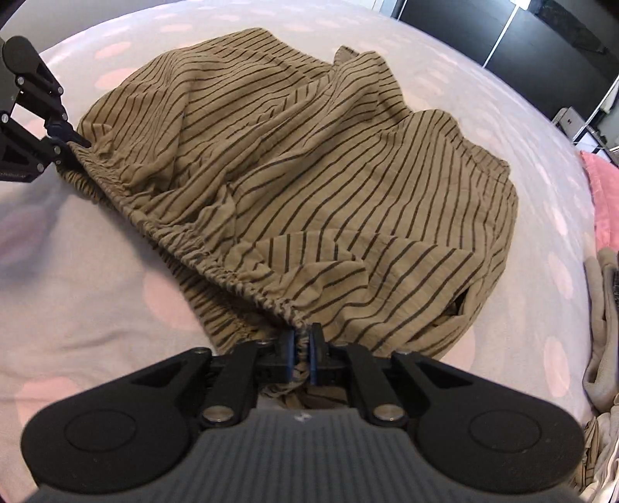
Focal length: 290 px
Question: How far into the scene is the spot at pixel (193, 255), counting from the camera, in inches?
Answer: The camera is 5.9 in from the spot at pixel (193, 255).

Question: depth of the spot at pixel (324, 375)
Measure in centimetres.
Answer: The depth is 9.1 cm.

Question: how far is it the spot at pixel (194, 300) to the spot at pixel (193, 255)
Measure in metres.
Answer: About 0.028 m, straight-line.

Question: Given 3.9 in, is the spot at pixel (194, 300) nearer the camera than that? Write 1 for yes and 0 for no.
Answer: 0

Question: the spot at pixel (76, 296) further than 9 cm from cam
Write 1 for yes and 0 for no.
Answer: 1

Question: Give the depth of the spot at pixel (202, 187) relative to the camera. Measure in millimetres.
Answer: The depth is 174 mm.

